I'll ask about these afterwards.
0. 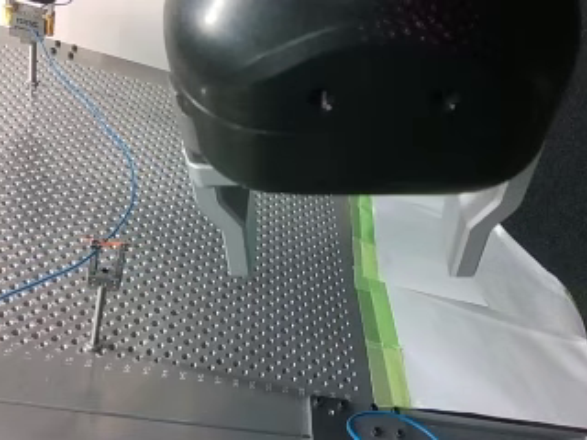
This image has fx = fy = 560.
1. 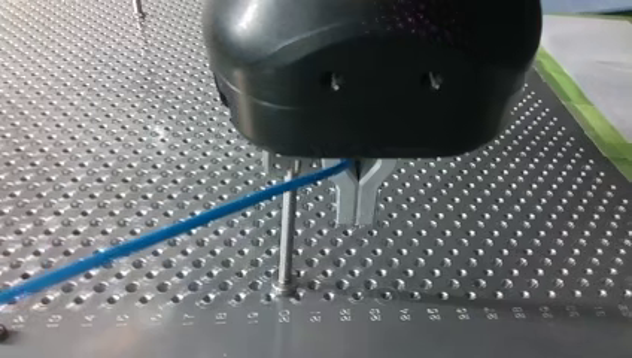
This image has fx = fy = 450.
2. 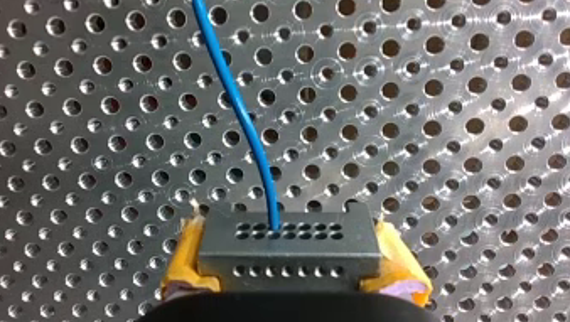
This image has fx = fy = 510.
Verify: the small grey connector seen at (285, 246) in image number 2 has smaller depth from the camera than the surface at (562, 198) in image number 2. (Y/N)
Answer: Y
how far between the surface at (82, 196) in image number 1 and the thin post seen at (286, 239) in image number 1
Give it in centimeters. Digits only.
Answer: 19.0
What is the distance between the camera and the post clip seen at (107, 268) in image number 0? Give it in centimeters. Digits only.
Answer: 53.5
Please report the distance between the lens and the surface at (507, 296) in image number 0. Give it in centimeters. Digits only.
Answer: 91.4
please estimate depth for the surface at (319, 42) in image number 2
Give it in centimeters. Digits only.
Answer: 24.2
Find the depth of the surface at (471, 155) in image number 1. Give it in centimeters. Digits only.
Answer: 44.8
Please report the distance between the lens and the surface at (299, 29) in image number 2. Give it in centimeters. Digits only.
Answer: 24.1
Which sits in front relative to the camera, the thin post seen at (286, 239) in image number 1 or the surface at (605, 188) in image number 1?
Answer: thin post seen at (286, 239) in image number 1
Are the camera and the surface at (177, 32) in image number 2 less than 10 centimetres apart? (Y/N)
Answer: N
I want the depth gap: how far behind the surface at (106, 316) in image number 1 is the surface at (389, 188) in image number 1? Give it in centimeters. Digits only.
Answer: 11.8
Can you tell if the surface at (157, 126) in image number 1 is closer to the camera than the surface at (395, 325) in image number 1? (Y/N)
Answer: N
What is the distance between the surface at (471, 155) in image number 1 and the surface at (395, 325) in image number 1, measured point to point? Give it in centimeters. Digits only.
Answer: 22.1
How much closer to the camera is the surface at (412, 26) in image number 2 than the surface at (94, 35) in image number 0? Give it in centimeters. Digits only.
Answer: 81.1
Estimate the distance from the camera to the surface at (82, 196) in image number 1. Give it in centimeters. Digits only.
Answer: 36.1
